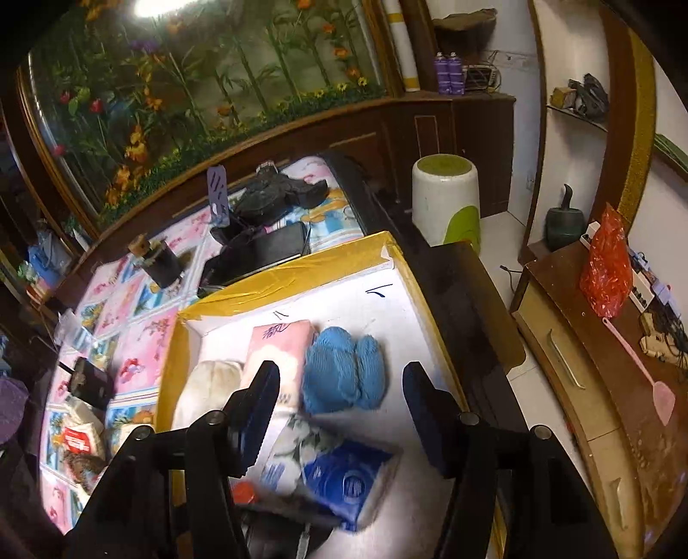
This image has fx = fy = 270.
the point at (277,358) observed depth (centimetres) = 19.1
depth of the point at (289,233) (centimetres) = 33.8
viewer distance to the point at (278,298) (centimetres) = 25.0
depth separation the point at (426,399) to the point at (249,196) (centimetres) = 32.0
